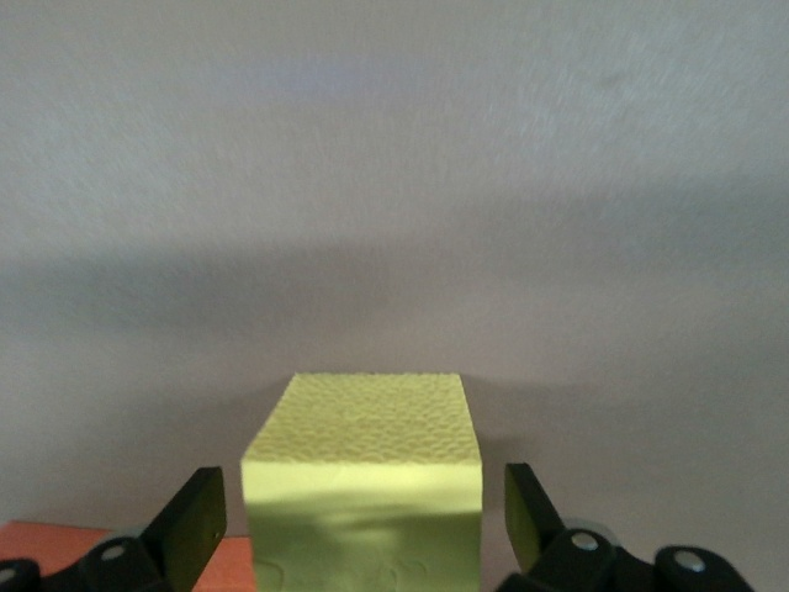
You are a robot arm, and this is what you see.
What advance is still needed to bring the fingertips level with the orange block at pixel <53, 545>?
0.017 meters ahead.
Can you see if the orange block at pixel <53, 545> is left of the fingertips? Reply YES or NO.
YES
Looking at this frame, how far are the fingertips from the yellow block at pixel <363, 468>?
0.053 meters in a straight line.
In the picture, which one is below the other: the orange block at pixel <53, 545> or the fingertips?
The orange block at pixel <53, 545> appears below the fingertips in the picture.
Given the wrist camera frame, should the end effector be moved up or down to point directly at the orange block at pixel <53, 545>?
Head down to aim at the orange block at pixel <53, 545>.
